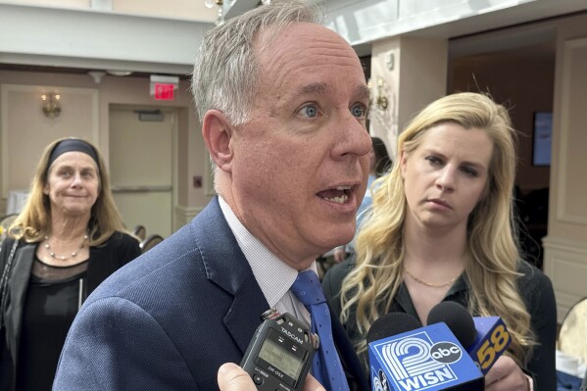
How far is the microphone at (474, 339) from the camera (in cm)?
109.7
